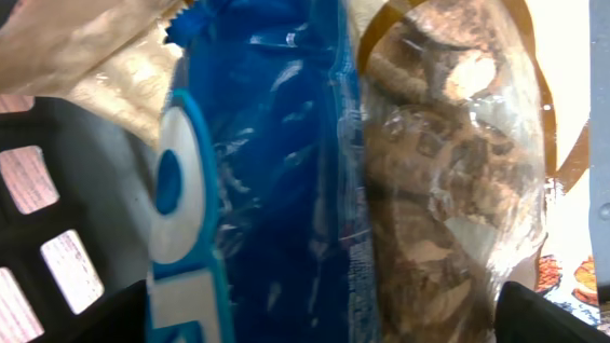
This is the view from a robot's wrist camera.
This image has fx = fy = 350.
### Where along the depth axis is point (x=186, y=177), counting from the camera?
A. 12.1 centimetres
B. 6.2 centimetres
B

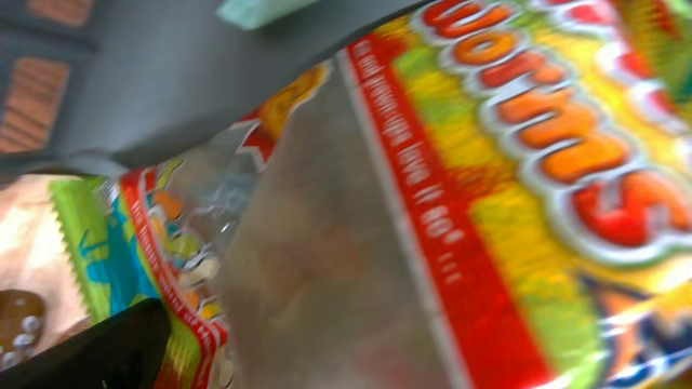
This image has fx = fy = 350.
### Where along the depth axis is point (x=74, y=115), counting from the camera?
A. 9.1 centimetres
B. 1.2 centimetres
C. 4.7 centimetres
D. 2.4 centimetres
A

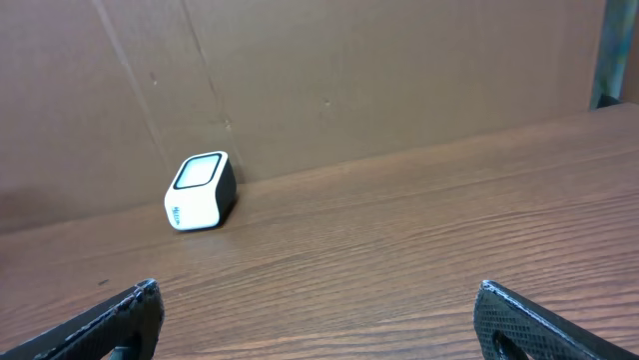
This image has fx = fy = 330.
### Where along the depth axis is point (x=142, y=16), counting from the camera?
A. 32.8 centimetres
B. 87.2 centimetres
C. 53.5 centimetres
C

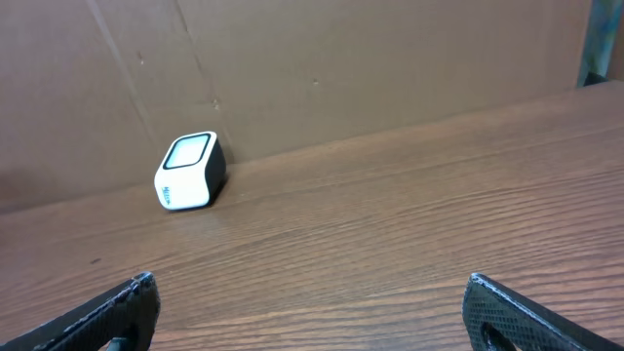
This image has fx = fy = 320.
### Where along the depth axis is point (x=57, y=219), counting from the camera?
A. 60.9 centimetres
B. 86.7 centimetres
A

